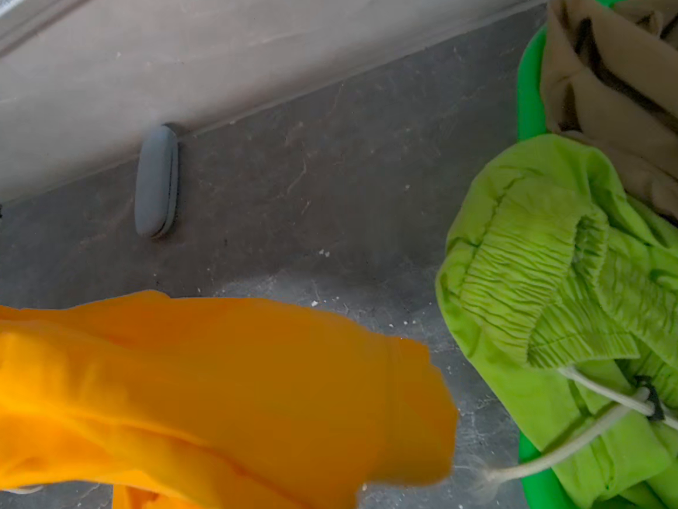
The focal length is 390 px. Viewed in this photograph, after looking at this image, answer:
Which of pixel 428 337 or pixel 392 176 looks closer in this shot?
pixel 428 337

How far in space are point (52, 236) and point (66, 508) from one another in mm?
376

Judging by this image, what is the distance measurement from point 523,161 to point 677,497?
20.6cm

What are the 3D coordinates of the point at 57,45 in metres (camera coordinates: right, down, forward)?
(-0.337, -0.236, 0.404)

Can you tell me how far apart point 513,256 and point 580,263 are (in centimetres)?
3.9

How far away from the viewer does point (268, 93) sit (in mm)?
516

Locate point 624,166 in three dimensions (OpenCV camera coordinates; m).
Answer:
(0.194, -0.059, 0.313)

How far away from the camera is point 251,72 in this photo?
1.612 feet

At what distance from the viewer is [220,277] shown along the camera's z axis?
465 mm

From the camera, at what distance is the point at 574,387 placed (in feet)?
0.87

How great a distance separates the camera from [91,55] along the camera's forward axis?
0.42 metres

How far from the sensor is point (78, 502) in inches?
17.11

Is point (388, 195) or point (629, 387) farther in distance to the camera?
point (388, 195)

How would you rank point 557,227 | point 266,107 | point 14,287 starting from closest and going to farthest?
point 557,227, point 266,107, point 14,287

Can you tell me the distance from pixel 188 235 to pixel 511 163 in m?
0.38

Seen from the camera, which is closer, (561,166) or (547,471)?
(547,471)

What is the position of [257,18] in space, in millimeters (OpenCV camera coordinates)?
(-95, -254, 425)

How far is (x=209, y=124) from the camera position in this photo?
21.37 inches

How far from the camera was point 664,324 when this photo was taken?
0.28 meters

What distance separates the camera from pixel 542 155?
293 mm

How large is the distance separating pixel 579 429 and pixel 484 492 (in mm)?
120

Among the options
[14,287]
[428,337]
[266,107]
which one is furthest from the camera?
[14,287]

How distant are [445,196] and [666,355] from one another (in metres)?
0.20
